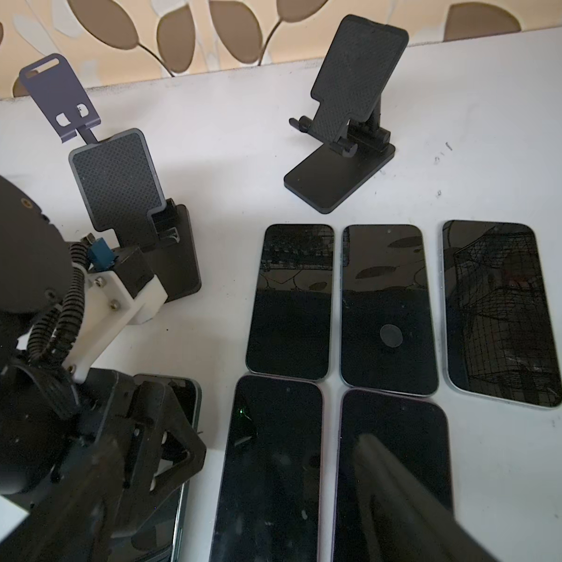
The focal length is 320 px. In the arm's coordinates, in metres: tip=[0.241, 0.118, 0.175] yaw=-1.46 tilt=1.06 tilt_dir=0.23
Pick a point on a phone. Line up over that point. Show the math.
Phone: at (266, 518)
Where the gripper would land: (280, 475)
Error right in the picture ~ -0.012 m
Error up in the picture ~ -0.024 m
Picture right, in the arm's axes = (cos(yaw), sin(yaw)) = (cos(-1.46), sin(-1.46)) = (0.111, -0.994)
Picture up, in the arm's axes = (-sin(yaw), cos(yaw)) = (0.994, 0.111)
Move = error right * picture right + error up * picture up = -0.012 * (0.111, -0.994) + (-0.024) * (0.994, 0.111) = (-0.025, 0.009) m
Target = tip + move = (0.241, 0.118) + (-0.025, 0.009) = (0.216, 0.127) m
Distance to move = sqrt((-0.025)**2 + 0.009**2) = 0.027 m
Lined up already (within 0.02 m)? 0.027 >= 0.02, so no
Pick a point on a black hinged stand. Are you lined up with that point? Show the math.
Black hinged stand: at (366, 49)
Where the gripper would land: (280, 475)
Error right in the picture ~ 0.106 m
Error up in the picture ~ 0.290 m
Picture right, in the arm's axes = (cos(yaw), sin(yaw)) = (cos(-1.46), sin(-1.46)) = (0.111, -0.994)
Picture up, in the arm's axes = (-sin(yaw), cos(yaw)) = (0.994, 0.111)
Move = error right * picture right + error up * picture up = 0.106 * (0.111, -0.994) + 0.290 * (0.994, 0.111) = (0.300, -0.073) m
Target = tip + move = (0.241, 0.118) + (0.300, -0.073) = (0.541, 0.045) m
Distance to move = sqrt(0.300**2 + (-0.073)**2) = 0.309 m
Lined up (within 0.02 m)? 0.309 >= 0.02, so no
